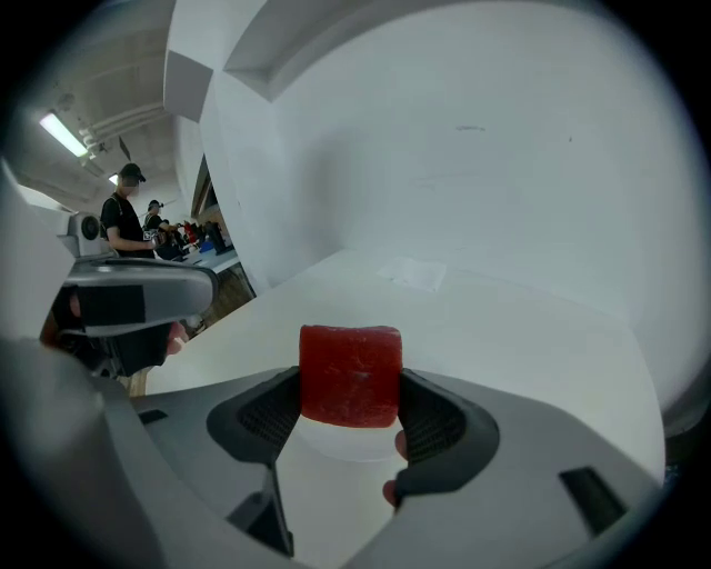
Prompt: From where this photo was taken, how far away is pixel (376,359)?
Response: Roughly 10 centimeters.

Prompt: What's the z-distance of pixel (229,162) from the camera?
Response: Roughly 37 centimeters.

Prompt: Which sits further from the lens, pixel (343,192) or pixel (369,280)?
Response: Pixel (343,192).

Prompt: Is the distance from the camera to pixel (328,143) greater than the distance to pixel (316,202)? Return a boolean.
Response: False

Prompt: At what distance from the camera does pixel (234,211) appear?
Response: Roughly 49 centimeters.

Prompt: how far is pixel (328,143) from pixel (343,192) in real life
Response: Roughly 14 centimeters.

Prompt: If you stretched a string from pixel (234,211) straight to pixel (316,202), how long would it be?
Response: Roughly 30 centimeters.

